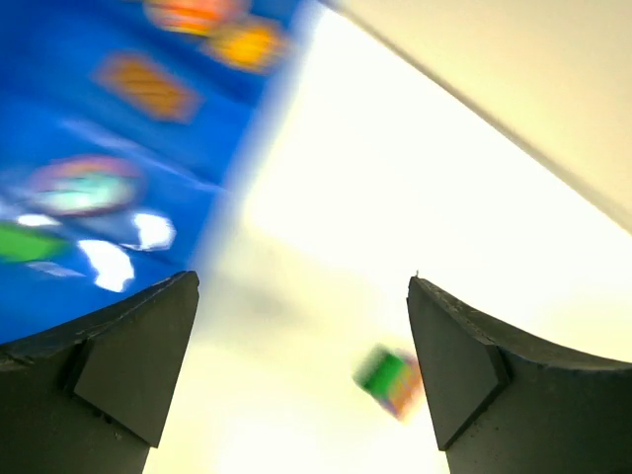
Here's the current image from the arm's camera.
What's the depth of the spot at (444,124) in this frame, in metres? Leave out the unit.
0.46
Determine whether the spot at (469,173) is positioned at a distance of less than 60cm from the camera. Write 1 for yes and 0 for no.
1
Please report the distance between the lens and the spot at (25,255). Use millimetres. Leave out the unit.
303
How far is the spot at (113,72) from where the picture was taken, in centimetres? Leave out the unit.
33
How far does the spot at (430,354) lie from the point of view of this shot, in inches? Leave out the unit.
5
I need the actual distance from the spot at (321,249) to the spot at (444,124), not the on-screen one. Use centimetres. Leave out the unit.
22
